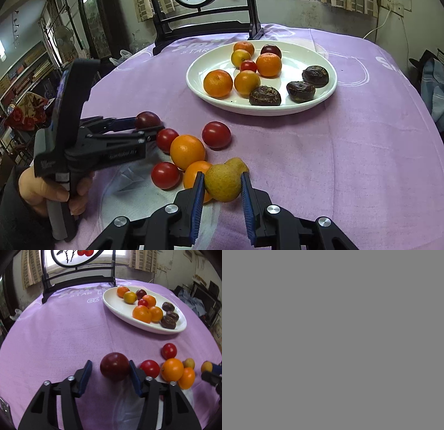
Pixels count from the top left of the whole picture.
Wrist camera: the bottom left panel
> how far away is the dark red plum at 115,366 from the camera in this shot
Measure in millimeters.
91 millimeters.
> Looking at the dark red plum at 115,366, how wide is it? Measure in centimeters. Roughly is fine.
4 centimeters.
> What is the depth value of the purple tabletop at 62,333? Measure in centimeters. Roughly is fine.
16 centimeters.
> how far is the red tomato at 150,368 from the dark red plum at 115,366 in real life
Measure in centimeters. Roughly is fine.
5 centimeters.
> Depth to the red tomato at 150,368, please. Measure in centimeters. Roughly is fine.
10 centimeters.
